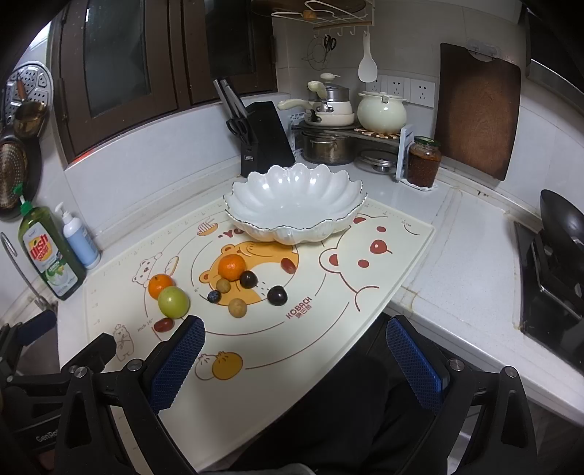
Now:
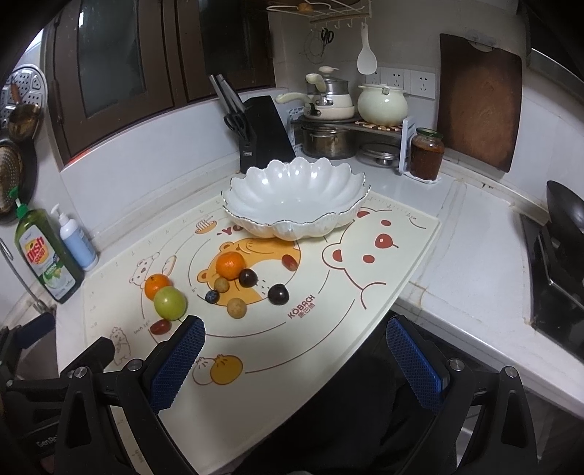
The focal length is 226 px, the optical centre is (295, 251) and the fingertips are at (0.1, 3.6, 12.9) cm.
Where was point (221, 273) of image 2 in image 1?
[222, 274]
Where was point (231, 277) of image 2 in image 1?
[232, 279]
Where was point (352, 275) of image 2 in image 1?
[347, 279]
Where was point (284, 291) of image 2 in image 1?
[283, 292]
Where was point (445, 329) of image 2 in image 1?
[436, 332]
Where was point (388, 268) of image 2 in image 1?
[382, 273]
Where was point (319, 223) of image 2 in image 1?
[317, 229]
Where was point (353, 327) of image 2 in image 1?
[346, 328]
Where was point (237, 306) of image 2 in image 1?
[238, 306]
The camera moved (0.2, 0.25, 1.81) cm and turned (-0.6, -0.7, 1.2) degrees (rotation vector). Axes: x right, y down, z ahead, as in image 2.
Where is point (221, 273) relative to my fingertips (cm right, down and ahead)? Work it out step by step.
In image 1: (222, 274)
Lens distortion: small
Without the rotation = (222, 274) rotated by (0.6, 0.7, -1.2) degrees = (226, 273)
Parallax in x = 226 − 221 = 5 px, too small to triangulate
Depth ≈ 32.3 cm
Right of the camera ≈ -11.1 cm
Down from the camera ≈ 3.2 cm
From the fingertips = (right, down, depth) − fingertips = (-11.1, 3.2, 32.3) − (0.1, 3.6, 12.9) = (-11.2, -0.4, 19.4) cm
If I closed now, would that point be between the fingertips? no
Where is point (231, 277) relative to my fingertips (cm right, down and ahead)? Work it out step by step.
In image 1: (232, 279)
Lens distortion: small
Without the rotation = (232, 279) rotated by (0.6, 0.7, -1.2) degrees = (236, 278)
Parallax in x = 236 − 231 = 5 px, too small to triangulate
Depth ≈ 32.4 cm
Right of the camera ≈ -9.5 cm
Down from the camera ≈ 3.9 cm
From the fingertips = (right, down, depth) − fingertips = (-9.5, 3.9, 32.4) − (0.1, 3.6, 12.9) = (-9.6, 0.3, 19.5) cm
If I closed now, would that point be between the fingertips? no
